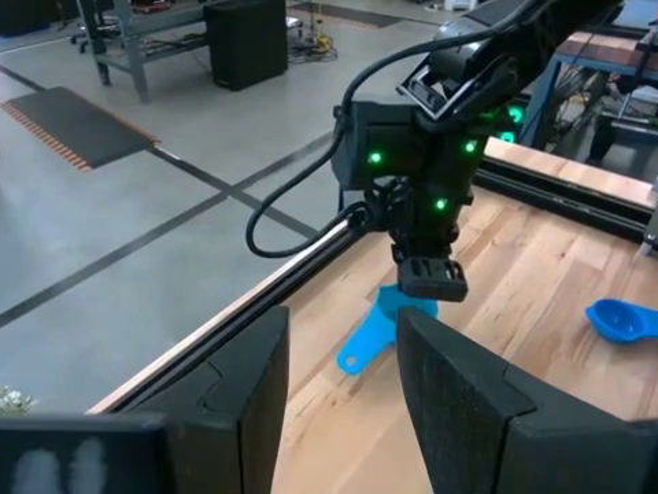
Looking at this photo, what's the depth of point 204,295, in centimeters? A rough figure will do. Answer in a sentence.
The distance between the lens and point 204,295 is 169 centimeters.
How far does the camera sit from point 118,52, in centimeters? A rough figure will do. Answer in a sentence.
The distance from the camera to point 118,52 is 363 centimeters.
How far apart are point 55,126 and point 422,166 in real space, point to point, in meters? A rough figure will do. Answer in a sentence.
Point 422,166 lies at a distance from point 55,126 of about 3.25 meters.
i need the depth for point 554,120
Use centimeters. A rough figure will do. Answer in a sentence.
Measured from the camera, point 554,120 is 214 centimeters away.
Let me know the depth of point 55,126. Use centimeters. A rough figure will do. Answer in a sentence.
From the lens, point 55,126 is about 289 centimeters away.
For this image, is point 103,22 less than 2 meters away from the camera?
No.
